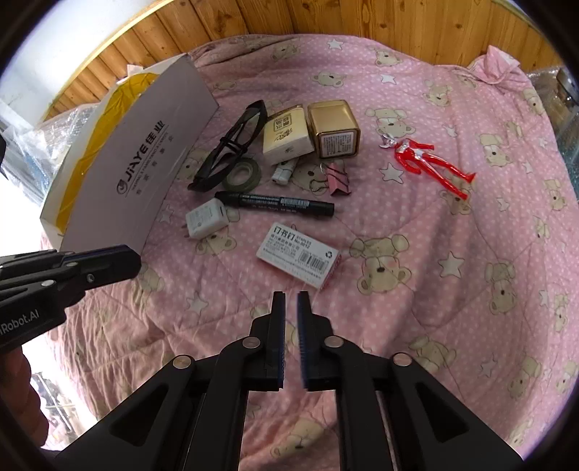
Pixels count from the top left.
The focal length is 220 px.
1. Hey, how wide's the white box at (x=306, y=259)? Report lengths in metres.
0.038 metres
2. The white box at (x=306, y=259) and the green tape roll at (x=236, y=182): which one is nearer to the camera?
The white box
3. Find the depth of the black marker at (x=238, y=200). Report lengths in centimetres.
23.9 centimetres
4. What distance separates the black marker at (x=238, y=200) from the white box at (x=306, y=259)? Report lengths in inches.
4.0 inches
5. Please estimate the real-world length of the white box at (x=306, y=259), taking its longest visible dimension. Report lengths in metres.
0.070 metres
